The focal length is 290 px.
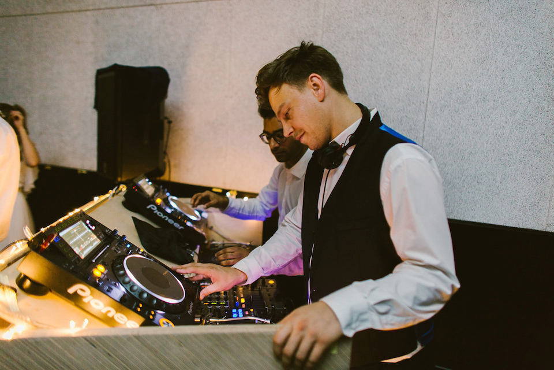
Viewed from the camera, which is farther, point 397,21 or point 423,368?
point 397,21

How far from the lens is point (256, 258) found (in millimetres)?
1113

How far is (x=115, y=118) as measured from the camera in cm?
190

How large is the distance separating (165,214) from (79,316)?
0.79 meters

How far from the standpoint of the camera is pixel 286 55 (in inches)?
43.7

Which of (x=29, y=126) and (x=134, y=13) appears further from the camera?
(x=29, y=126)

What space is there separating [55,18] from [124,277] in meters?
3.29

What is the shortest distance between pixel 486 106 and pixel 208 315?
75.0 inches

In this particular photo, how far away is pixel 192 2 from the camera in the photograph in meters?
2.33

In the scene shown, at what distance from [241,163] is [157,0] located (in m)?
1.53

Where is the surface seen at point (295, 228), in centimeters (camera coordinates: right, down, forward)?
(8, 19, 128)

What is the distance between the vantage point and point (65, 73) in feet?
9.50

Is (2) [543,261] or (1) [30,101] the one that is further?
(1) [30,101]

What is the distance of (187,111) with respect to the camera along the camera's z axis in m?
2.50

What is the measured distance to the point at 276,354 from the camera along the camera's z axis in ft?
1.83

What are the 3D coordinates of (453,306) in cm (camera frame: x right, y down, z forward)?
(111, 76, 181)

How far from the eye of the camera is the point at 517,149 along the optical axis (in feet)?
5.59

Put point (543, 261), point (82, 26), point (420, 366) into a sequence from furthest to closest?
point (82, 26) → point (543, 261) → point (420, 366)

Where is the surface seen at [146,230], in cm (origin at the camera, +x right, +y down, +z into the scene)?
(-57, 20, 126)

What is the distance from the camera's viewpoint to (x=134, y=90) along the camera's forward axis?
1.95 meters

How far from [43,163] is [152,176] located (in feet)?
5.19

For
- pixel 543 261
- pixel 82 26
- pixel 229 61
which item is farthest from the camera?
pixel 82 26

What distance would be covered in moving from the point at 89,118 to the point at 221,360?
306cm
